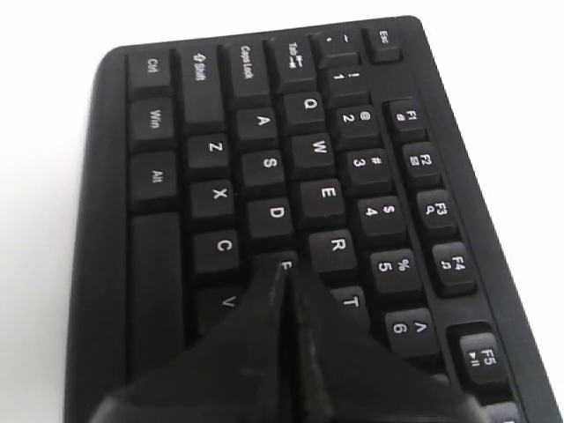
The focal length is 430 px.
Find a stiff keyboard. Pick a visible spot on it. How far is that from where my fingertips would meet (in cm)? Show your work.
Where the fingertips would meet: pixel (287, 316), depth: about 12.0 cm
Stiff keyboard: pixel (110, 219), depth: about 15.1 cm
Ahead = object depth - fingertip depth = 15.1 - 12.0 = 3.1 cm
Right of the fingertips: about -6.0 cm
Down from the fingertips: about -2.5 cm
Distance = sqrt(ahead^2 + right^2 + down^2) = sqrt(3.1^2 + (-6.0)^2 + (-2.5)^2) = 7.2 cm
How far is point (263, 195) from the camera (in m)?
0.152
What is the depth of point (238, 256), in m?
0.141
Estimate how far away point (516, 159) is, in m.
0.179
